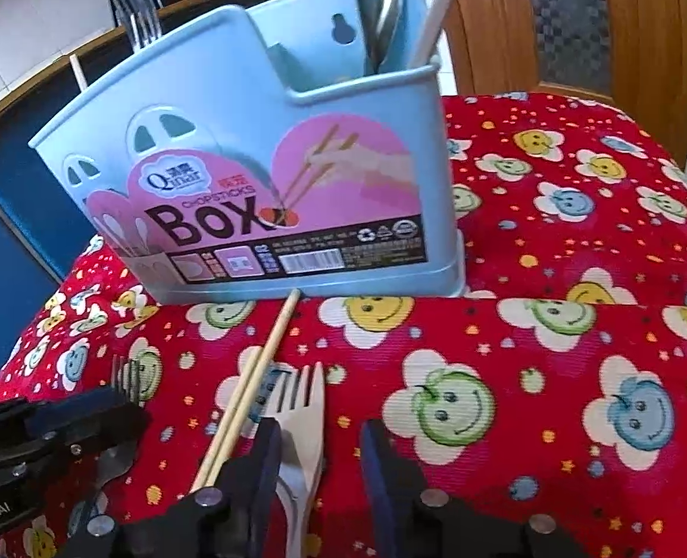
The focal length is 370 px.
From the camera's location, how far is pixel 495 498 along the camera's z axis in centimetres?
9.3

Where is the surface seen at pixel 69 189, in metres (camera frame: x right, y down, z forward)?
(-0.142, -0.055, 0.150)

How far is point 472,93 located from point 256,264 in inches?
50.95

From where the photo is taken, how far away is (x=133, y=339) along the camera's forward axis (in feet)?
0.59

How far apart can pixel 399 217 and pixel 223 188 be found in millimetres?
66

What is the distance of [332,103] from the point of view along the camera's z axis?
4.10 inches

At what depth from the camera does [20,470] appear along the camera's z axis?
76mm

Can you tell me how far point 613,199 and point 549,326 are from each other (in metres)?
0.13

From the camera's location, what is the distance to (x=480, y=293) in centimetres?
16.4

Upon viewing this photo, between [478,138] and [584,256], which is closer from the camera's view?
[584,256]

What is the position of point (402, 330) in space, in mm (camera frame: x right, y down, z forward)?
(23, 20, 139)

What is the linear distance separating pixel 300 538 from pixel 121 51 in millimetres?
758

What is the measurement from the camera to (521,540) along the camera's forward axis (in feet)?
0.19

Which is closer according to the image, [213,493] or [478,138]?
[213,493]

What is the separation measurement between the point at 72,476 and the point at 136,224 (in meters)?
0.14

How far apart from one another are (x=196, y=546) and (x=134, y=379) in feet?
0.44

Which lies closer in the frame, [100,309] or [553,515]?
[553,515]

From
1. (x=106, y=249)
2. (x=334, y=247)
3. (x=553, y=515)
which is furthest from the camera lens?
(x=106, y=249)

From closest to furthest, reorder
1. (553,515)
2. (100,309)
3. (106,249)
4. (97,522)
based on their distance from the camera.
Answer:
(97,522) < (553,515) < (100,309) < (106,249)

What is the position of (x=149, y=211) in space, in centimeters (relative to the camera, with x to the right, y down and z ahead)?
(-8.4, -3.3, 14.4)

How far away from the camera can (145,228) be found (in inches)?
6.08

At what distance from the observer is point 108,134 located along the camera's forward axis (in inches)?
4.63

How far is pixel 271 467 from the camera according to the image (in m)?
0.10
